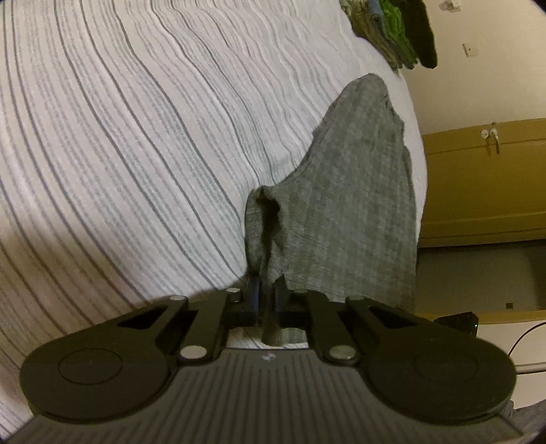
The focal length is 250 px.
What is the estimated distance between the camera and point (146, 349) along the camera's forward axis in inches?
2.14

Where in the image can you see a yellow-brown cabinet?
[484,183]

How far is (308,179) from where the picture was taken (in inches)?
9.04

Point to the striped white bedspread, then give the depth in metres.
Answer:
(137,137), 0.122 metres

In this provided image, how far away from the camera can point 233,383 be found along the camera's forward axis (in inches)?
1.87

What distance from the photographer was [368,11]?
0.42 meters

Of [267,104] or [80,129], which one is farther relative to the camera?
[267,104]

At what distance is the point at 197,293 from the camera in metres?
0.14

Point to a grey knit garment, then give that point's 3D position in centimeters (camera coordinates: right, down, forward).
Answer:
(351, 191), at (9.1, -2.5, 27.7)

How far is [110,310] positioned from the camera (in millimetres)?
101

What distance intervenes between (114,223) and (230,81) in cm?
13.6

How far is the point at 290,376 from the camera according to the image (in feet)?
0.17

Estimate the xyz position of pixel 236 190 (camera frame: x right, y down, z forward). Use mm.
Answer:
(-24, -15, 171)

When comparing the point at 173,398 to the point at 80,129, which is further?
the point at 80,129

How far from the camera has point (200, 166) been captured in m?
0.15

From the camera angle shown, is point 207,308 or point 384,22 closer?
point 207,308

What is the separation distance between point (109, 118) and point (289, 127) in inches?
6.23

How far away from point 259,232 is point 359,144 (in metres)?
0.20

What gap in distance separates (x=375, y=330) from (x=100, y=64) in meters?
0.18

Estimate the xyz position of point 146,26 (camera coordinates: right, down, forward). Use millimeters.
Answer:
(-87, -129, 123)
